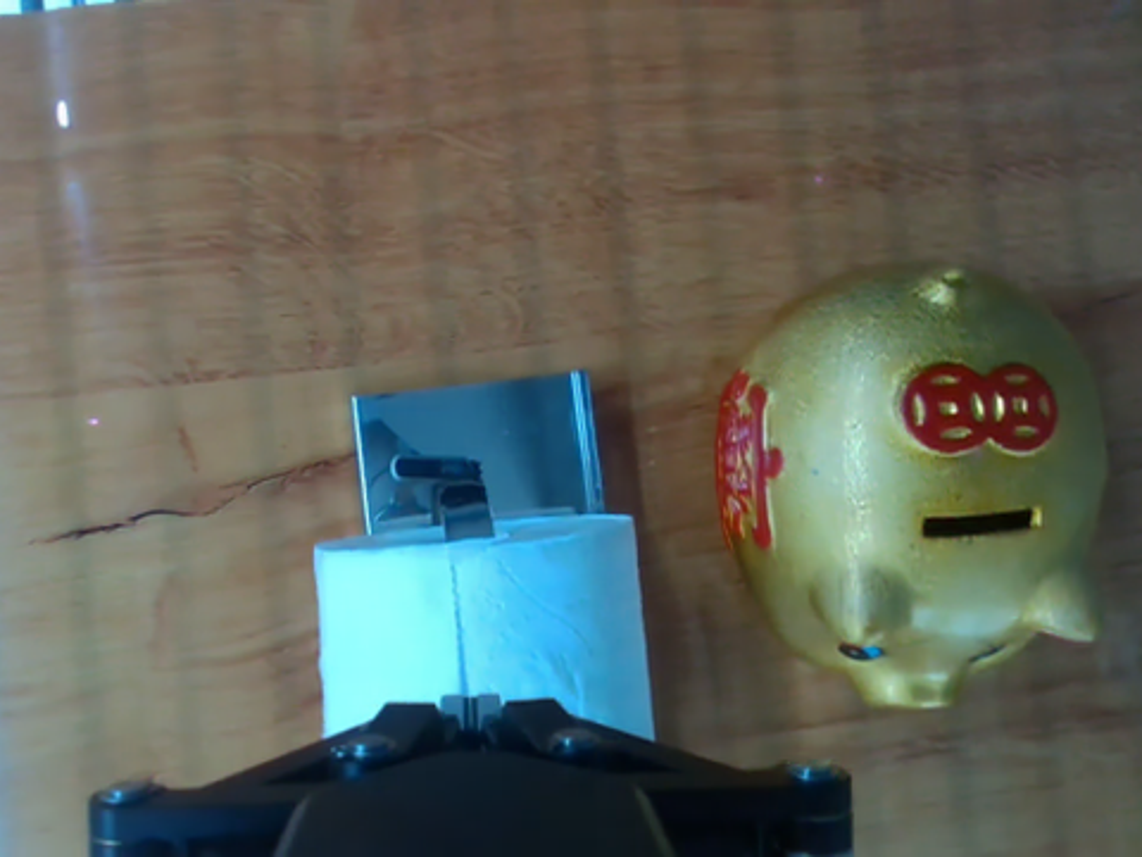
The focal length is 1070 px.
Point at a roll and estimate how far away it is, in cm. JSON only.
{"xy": [500, 615], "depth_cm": 33.9}
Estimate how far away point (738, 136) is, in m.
0.464
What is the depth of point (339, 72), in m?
0.459
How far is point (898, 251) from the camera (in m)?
0.464
